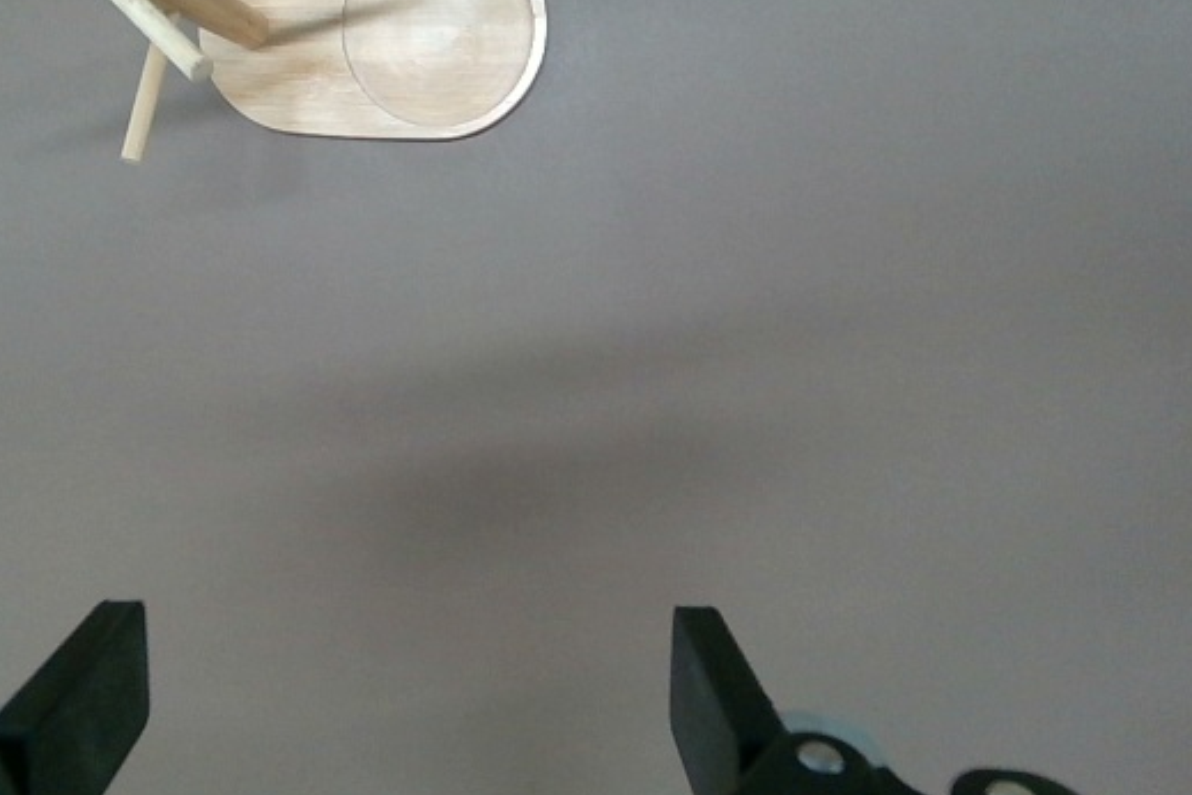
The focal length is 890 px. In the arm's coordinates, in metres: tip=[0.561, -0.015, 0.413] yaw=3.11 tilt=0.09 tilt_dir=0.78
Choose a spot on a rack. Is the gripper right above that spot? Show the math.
Rack: pixel (393, 26)
Where the gripper would land: (493, 283)
Gap right in the image: about -0.059 m
Gap up in the image: about 0.160 m
Image right, in the arm's axes = (cos(yaw), sin(yaw)) = (cos(3.11), sin(3.11)) = (-1.000, 0.032)
Image up, in the arm's axes = (-sin(yaw), cos(yaw)) = (-0.032, -1.000)
Move = gap right * image right + gap up * image up = -0.059 * (-1.000, 0.032) + 0.160 * (-0.032, -1.000) = (0.054, -0.162) m
New position = tip + move = (0.561, -0.015) + (0.054, -0.162) = (0.615, -0.177) m
Distance to move = sqrt(0.054^2 + (-0.162)^2) = 0.171 m
Lined up (within 0.02 m)? 0.171 >= 0.02, so no
